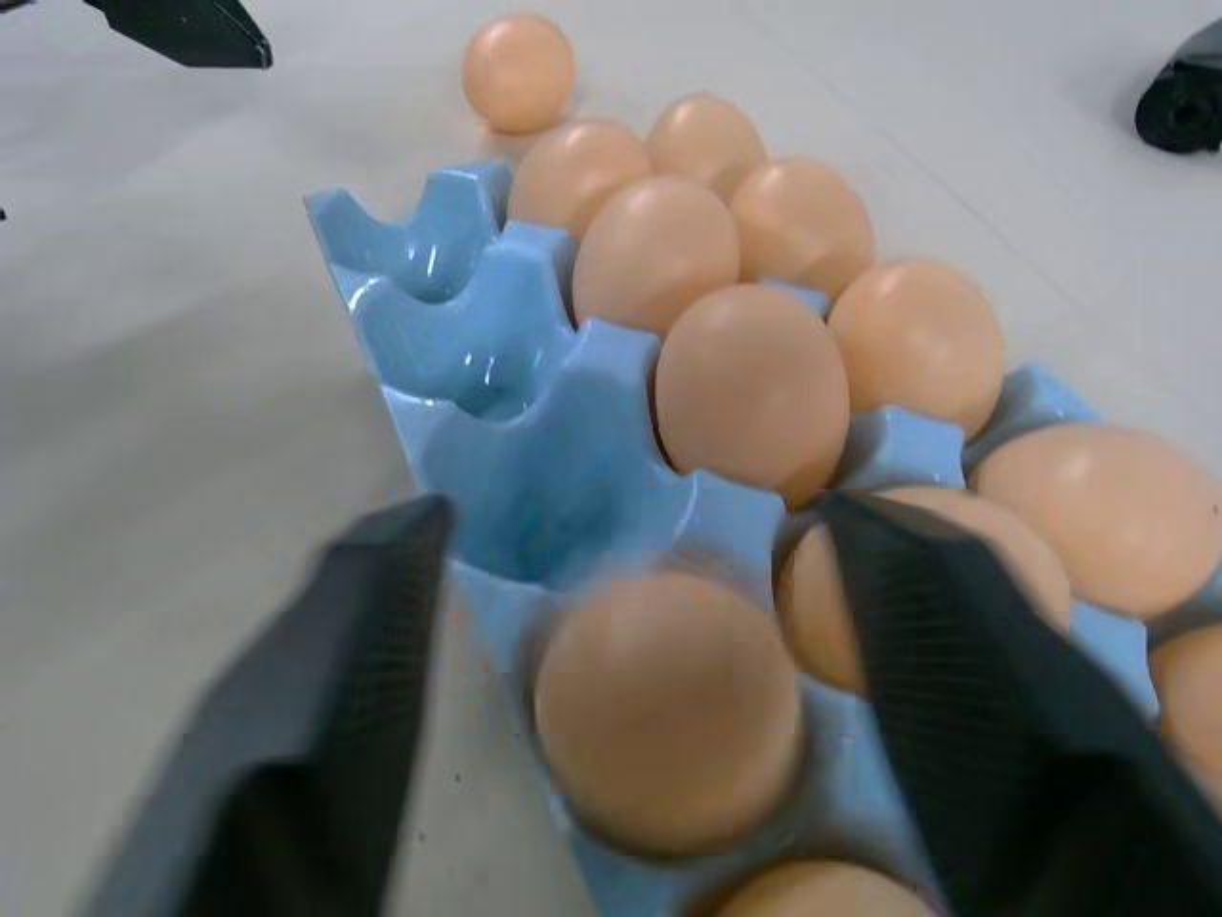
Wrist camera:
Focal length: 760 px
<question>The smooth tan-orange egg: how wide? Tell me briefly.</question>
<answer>About 4 cm, judging by the image.</answer>
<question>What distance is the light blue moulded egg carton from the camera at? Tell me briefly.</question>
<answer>15 cm.</answer>
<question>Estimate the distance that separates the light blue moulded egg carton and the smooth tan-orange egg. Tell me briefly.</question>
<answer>Estimated: 7 cm.</answer>
